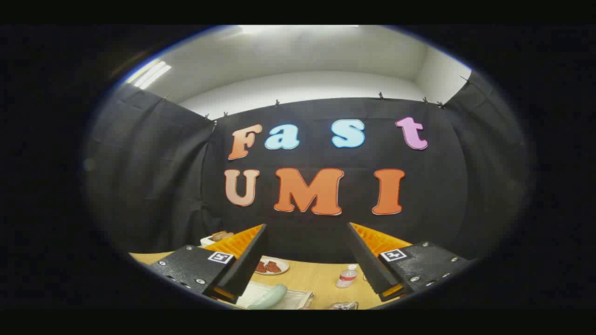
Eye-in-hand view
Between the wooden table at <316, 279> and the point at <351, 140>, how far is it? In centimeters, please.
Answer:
81.1 cm
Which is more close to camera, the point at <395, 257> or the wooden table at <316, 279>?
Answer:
The point at <395, 257>
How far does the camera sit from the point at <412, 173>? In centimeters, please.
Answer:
65.5 cm
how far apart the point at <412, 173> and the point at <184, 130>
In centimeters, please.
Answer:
153.9 cm
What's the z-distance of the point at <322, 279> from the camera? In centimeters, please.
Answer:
51.3 cm
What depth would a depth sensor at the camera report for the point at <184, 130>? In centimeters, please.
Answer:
85.6 cm
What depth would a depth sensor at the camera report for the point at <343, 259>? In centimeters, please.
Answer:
67.7 cm
